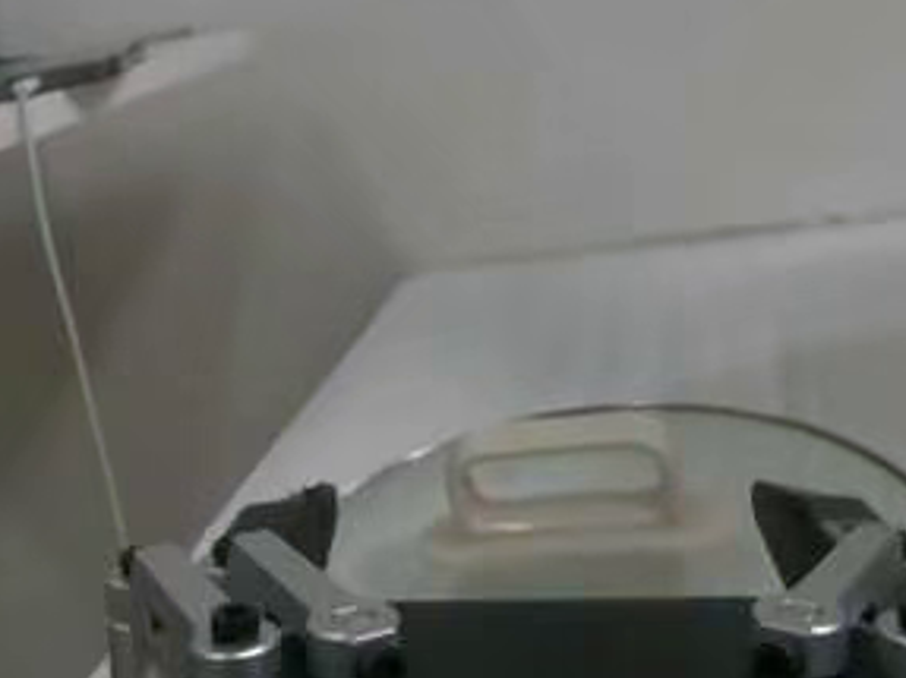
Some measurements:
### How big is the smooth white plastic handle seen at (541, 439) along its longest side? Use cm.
9

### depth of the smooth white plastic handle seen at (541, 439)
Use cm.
38

